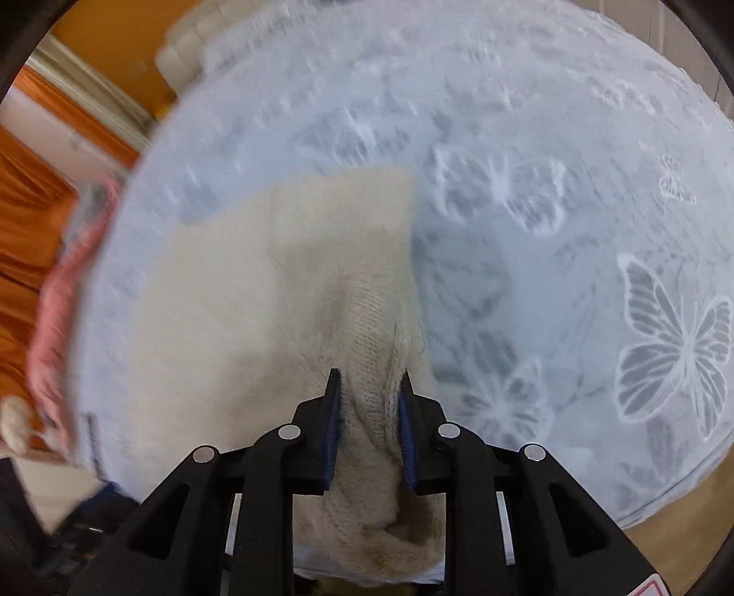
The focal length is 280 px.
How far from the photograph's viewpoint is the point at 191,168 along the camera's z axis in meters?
0.446

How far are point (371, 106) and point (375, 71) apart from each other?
12.0cm

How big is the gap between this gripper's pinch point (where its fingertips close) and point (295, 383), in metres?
0.093

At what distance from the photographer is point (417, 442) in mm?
80

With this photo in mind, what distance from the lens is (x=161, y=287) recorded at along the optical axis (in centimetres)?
33.7

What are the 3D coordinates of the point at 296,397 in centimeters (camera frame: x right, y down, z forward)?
(-5.2, 6.5, 19.6)

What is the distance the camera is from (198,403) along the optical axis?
9.48 inches

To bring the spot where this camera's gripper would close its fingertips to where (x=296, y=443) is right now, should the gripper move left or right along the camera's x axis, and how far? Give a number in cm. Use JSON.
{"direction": "left", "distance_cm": 2.2}

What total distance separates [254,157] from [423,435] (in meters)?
0.405

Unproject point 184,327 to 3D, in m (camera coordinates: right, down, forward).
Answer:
(-0.218, 0.022, 0.285)

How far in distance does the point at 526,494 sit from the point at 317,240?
220mm

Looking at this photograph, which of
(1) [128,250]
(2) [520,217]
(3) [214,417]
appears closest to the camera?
(2) [520,217]

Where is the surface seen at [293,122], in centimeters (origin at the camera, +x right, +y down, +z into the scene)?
(-10.9, -27.3, 33.9)

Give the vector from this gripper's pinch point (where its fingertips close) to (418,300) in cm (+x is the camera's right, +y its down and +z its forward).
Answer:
(3.3, -4.2, 6.0)

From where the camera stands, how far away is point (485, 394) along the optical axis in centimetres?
15.7

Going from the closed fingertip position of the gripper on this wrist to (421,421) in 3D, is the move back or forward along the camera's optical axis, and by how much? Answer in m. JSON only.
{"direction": "back", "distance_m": 0.040}

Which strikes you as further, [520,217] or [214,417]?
[214,417]

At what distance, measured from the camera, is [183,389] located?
257 mm

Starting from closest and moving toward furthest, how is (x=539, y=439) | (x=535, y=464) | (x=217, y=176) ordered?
(x=535, y=464)
(x=539, y=439)
(x=217, y=176)

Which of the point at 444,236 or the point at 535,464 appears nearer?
the point at 535,464

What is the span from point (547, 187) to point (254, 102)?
1.945ft

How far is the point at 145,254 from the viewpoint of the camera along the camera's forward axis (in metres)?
0.403

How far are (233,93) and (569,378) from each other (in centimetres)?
93.6

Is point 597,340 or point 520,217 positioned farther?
point 520,217

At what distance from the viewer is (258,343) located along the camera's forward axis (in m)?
0.230

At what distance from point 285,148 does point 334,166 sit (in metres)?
0.110

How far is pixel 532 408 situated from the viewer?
0.469 ft
